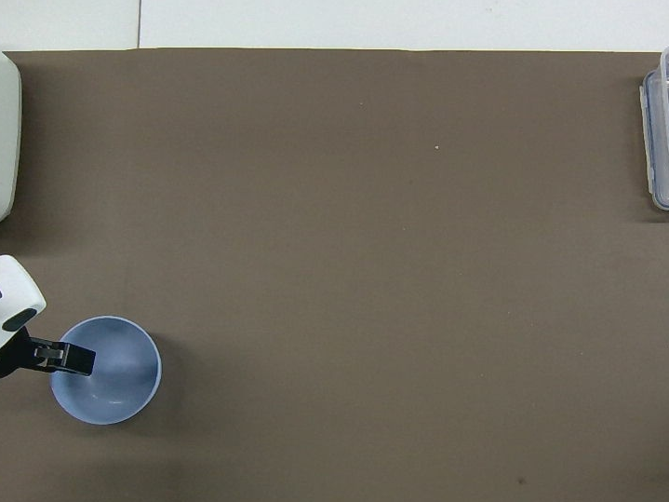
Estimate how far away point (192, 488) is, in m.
0.838
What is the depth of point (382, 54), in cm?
89.5
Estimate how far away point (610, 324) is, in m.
0.854
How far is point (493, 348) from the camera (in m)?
0.851
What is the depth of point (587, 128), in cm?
88.8
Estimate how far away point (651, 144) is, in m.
0.867
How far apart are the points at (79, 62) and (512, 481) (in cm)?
83.4
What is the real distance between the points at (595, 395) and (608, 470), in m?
0.100
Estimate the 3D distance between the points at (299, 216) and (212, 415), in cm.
29.2
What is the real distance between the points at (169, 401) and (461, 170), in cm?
50.2
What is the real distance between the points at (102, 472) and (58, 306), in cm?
22.9
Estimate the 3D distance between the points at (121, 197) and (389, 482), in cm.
53.3
